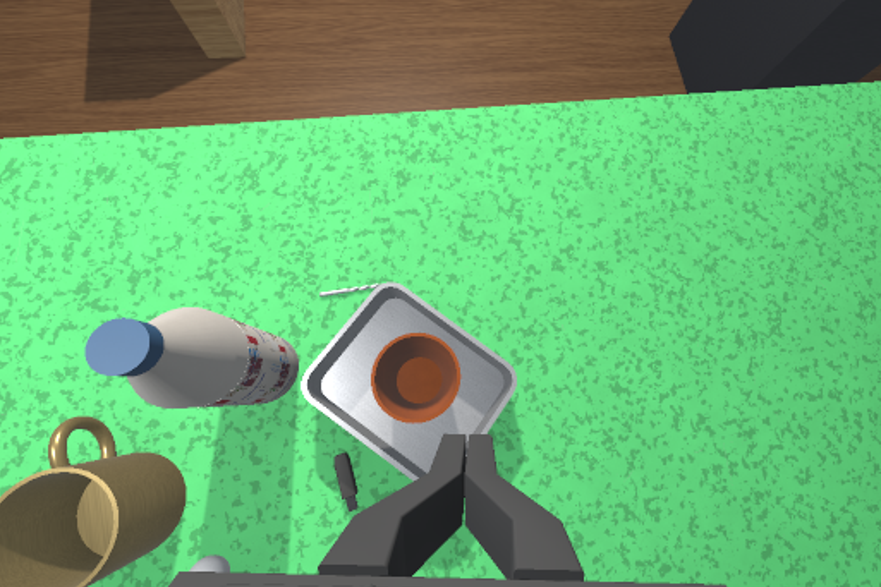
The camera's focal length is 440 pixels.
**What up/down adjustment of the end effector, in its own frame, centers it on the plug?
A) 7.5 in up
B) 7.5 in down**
B)

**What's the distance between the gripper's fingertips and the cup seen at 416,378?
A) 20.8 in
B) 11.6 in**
B)

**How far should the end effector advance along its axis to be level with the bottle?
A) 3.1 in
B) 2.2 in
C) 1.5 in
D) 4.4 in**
D)

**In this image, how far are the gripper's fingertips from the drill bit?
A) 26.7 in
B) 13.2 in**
B)

